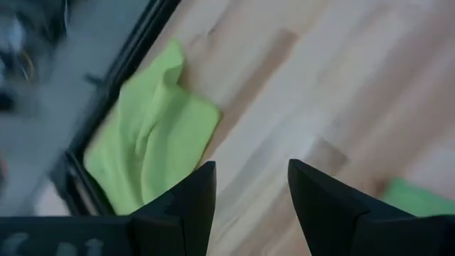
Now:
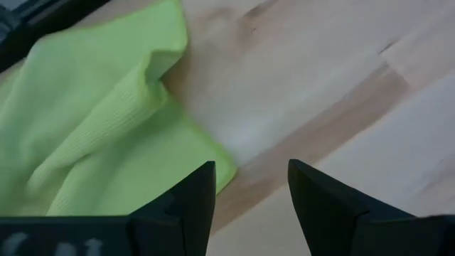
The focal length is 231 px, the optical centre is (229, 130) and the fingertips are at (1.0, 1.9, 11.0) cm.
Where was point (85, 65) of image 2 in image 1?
[142, 89]
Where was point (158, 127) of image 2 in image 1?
[181, 105]
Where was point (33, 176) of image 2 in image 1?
[136, 145]
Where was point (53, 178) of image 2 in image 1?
[143, 144]
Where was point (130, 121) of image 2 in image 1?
[162, 108]
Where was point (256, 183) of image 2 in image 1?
[231, 116]
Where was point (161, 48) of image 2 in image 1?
[172, 67]
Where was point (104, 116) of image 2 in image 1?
[153, 106]
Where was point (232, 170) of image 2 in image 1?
[219, 114]
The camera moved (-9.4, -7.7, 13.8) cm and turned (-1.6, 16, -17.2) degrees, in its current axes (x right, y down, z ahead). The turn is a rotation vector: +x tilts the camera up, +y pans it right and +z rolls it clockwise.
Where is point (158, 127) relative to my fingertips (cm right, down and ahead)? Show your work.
Match in image 1: (181, 105)
Lens distortion: small
With the camera's turn undone = (181, 105) rotated by (1.6, -16, 17.2) degrees = (120, 71)
Disparity in y = 71 − 127 = -56 px
Pixels from centre = 71 − 130 = -59 px
Depth = (focal length × move down − pixels from centre × move ahead) ÷ disparity = (231 × (-7.7) − (-59) × 13.8) ÷ (-56) = (-1778.7 − (-814.2)) ÷ (-56) = -964.5 ÷ (-56) = 17.2 cm
Right of the camera = (x − centre x) × depth ÷ focal length = (158 − 229) × 17.2 ÷ 231 = -5.3 cm
Down from the camera = (y − centre y) × depth ÷ focal length = (127 − 130) × 17.2 ÷ 231 = -0.2 cm
Offset = (right, down, depth) − fingertips = (-5.3, -0.2, 17.2) − (1.0, 1.9, 11.0) = (-6.3, -2.1, 6.2) cm
Would the fingertips close on that exact spot? no
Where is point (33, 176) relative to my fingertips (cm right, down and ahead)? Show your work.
Match in image 1: (136, 145)
Lens distortion: small
With the camera's turn undone = (136, 145) rotated by (1.6, -16, 17.2) degrees = (51, 97)
Disparity in y = 97 − 176 = -79 px
Pixels from centre = 97 − 130 = -33 px
Depth = (focal length × move down − pixels from centre × move ahead) ÷ disparity = (231 × (-7.7) − (-33) × 13.8) ÷ (-79) = (-1778.7 − (-455.4)) ÷ (-79) = -1323.3 ÷ (-79) = 16.8 cm
Right of the camera ≈ -14.5 cm
Down from the camera ≈ 3.4 cm
Offset = (right, down, depth) − fingertips = (-14.5, 3.4, 16.8) − (1.0, 1.9, 11.0) = (-15.5, 1.5, 5.8) cm
Would the fingertips close on that exact spot? no
